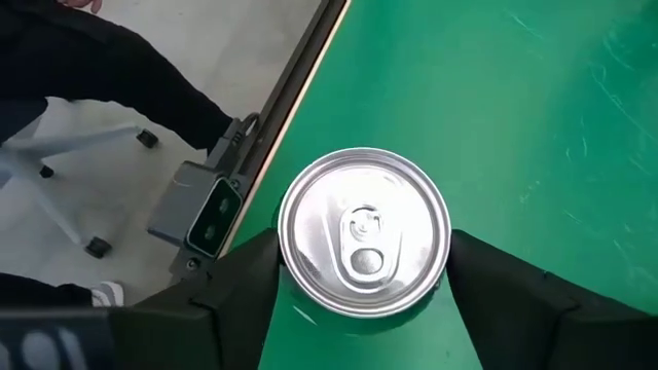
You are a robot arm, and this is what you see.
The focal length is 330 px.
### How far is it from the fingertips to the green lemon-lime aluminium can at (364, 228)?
8 mm

